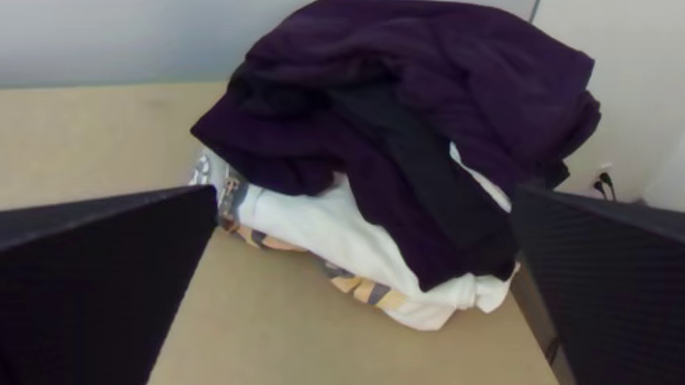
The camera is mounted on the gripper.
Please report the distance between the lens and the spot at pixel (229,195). Approx. 15.4 inches.
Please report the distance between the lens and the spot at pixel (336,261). Approx. 14.4 inches.
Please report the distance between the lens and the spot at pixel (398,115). Approx. 13.1 inches.
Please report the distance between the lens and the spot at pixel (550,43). Approx. 13.4 inches.
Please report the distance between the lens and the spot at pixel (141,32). Approx. 21.8 inches.
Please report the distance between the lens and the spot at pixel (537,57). Approx. 13.0 inches.
